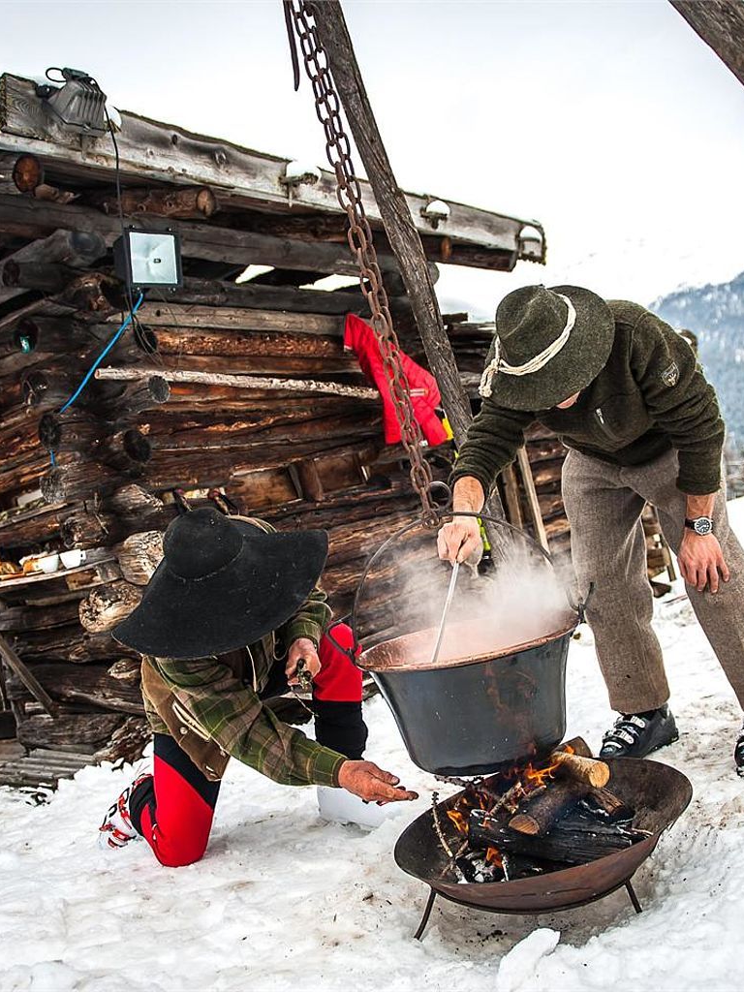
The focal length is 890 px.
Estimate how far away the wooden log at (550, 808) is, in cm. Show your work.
Edges: (517, 833), (574, 780)
Actual size: about 22.0 cm
Size in pixels = sqrt((574 - 517)^2 + (833 - 780)^2) = 78 px
Depth = focal length * actual size / size in pixels = 890 * 22.0 / 78 = 251.0 cm
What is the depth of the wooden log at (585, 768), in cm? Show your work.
Edges: (553, 757), (609, 778)
Actual size: about 17.1 cm
Size in pixels = sqrt((609 - 553)^2 + (778 - 757)^2) = 60 px
Depth = focal length * actual size / size in pixels = 890 * 17.1 / 60 = 253.7 cm
